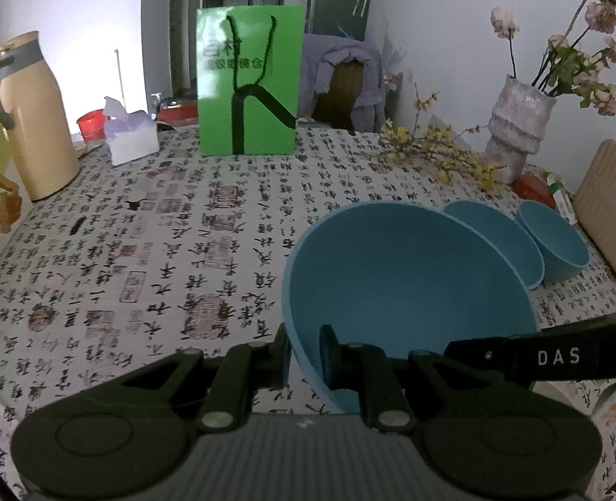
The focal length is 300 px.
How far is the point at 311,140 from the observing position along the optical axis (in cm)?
61.3

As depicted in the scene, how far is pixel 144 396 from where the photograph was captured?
60mm

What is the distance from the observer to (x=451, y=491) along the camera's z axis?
34 mm

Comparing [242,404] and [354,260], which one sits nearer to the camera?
[242,404]

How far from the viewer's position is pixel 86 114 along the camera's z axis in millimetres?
2163

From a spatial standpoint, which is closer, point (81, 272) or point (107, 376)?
point (107, 376)

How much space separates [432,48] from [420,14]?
0.35 metres

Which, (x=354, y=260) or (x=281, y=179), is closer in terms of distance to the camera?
(x=354, y=260)

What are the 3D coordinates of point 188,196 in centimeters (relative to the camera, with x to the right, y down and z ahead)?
(-18.2, -8.4, 43.4)

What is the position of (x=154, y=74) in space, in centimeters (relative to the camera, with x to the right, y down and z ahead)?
(-150.4, -174.4, 233.0)

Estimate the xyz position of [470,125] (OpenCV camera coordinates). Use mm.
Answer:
(782, -605, 1221)

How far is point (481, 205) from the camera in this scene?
363 millimetres

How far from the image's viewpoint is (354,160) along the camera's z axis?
0.56m

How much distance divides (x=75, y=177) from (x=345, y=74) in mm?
1003

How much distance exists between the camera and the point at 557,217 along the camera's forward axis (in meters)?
0.39

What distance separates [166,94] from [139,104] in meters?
0.60

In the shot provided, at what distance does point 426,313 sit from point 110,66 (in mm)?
3086

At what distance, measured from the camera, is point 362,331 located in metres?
0.21

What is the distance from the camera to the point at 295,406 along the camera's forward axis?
0.23 m

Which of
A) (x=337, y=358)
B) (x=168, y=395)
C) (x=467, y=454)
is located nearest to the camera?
(x=467, y=454)

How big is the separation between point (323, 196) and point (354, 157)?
0.543 feet

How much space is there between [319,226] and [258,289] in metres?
0.17

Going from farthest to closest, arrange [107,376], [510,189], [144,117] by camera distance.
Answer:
1. [510,189]
2. [144,117]
3. [107,376]
